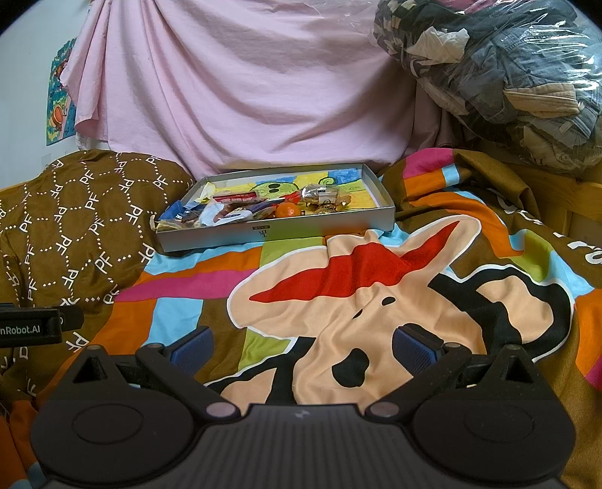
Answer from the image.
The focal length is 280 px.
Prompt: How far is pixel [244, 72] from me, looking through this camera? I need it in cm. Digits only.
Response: 51.6

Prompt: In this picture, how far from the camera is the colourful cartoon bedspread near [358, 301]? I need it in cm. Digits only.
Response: 28.7

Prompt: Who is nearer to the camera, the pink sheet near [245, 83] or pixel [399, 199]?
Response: pixel [399, 199]

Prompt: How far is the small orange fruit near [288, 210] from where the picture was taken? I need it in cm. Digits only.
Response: 36.4

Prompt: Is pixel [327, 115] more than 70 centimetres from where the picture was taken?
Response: No

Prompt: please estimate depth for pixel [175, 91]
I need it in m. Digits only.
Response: 0.515

